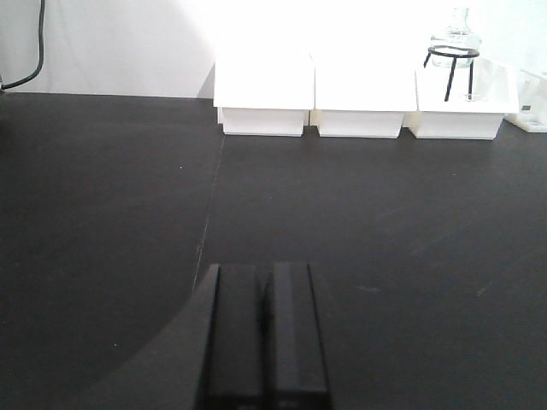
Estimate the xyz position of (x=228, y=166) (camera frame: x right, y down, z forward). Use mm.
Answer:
(-43, -24, 566)

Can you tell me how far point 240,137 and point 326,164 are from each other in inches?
6.20

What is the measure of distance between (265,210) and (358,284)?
0.143 meters

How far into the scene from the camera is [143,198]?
481 mm

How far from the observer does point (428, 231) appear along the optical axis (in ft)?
1.444

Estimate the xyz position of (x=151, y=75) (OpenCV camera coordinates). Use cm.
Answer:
(-21.3, -21.4, 82.4)

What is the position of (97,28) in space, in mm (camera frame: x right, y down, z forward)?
(-299, -288, 780)

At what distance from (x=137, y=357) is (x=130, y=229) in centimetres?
36.6

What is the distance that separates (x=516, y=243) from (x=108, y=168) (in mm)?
477

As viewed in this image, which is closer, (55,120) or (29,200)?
(29,200)

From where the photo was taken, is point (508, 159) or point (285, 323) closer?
point (285, 323)

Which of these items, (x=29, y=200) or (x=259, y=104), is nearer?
(x=29, y=200)

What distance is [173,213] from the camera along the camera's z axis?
0.455 metres

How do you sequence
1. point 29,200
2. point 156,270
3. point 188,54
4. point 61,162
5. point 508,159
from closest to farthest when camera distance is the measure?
point 156,270
point 29,200
point 61,162
point 508,159
point 188,54

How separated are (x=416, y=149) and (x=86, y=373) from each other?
537 mm

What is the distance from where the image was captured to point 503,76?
66.5 cm

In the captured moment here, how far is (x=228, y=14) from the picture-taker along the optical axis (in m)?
0.775

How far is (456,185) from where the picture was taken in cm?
53.5

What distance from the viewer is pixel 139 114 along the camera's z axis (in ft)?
2.436

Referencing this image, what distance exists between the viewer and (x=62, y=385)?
26.9 centimetres

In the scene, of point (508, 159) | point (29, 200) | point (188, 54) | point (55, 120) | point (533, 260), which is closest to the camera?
point (533, 260)

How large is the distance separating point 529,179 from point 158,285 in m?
0.491

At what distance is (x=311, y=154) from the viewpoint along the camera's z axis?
2.016 ft
